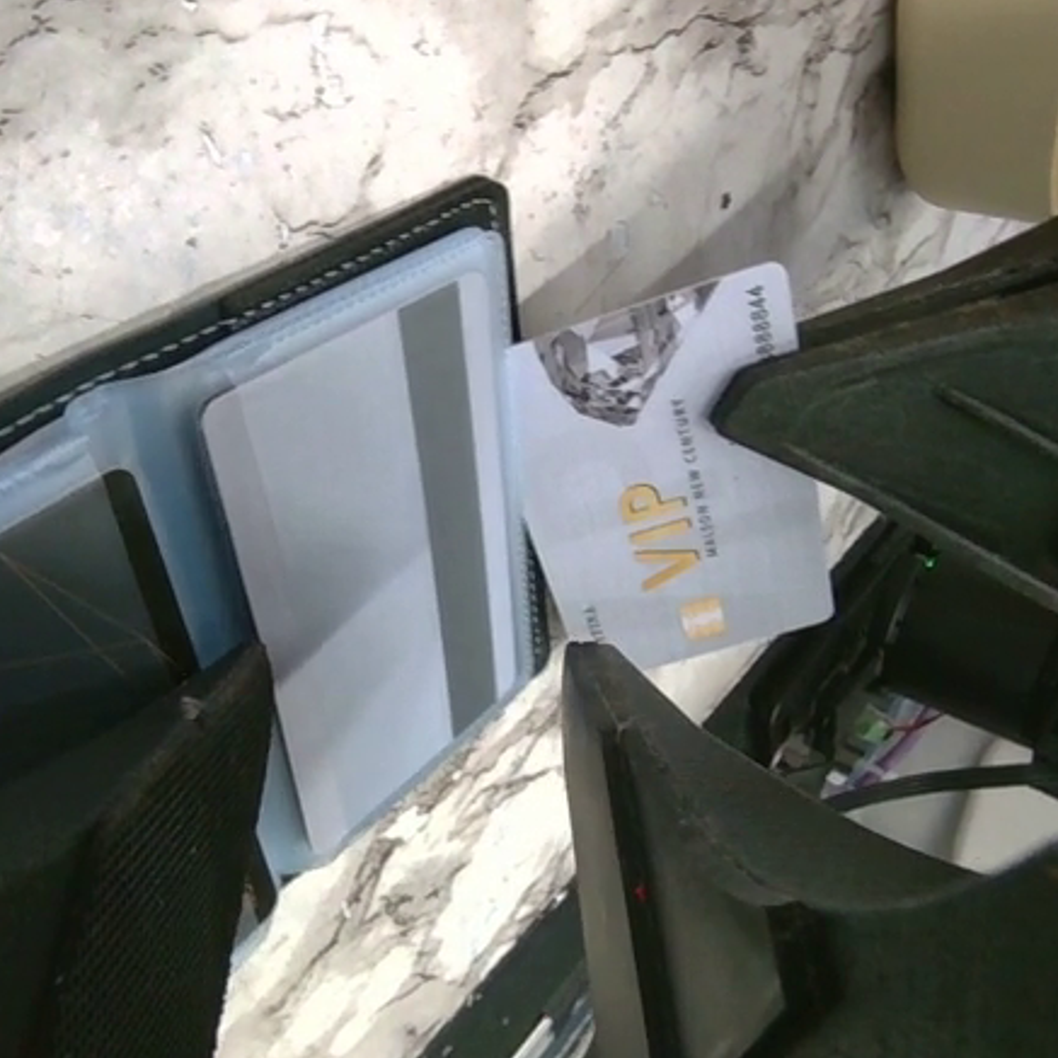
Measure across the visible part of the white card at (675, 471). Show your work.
Physical size: about 4.3 cm
Endpoints: (526, 497), (762, 456)
Size in the image = sqrt((762 - 526)^2 + (497 - 456)^2) = 240 px
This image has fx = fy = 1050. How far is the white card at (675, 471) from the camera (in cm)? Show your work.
Depth = focal length * physical size / size in the image = 1050 * 4.3 / 240 = 18.8 cm
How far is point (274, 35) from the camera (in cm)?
13.2
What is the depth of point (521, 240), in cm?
18.0
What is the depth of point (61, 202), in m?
0.118
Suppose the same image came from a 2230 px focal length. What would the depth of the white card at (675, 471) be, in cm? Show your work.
Depth = focal length * physical size / size in the image = 2230 * 4.3 / 240 = 40.0 cm
